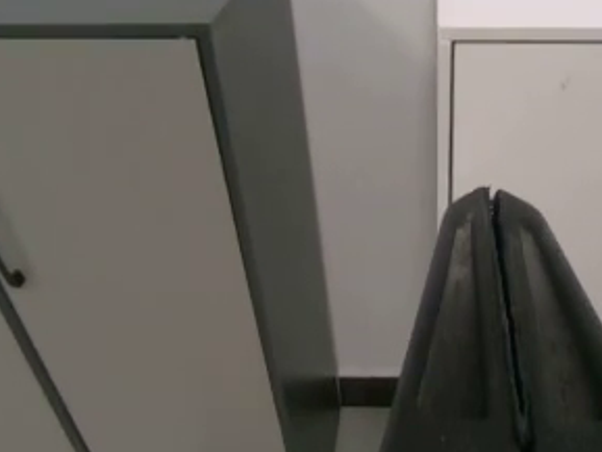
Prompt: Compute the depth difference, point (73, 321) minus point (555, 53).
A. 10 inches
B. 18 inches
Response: A

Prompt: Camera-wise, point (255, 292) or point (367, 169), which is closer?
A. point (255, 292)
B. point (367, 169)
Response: A

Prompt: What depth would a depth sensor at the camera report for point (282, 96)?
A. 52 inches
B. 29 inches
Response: B

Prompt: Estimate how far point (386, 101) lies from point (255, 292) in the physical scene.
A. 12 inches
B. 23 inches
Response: A

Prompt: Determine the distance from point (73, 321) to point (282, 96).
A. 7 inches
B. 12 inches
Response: B

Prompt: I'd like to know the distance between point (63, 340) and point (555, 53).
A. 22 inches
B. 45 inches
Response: A

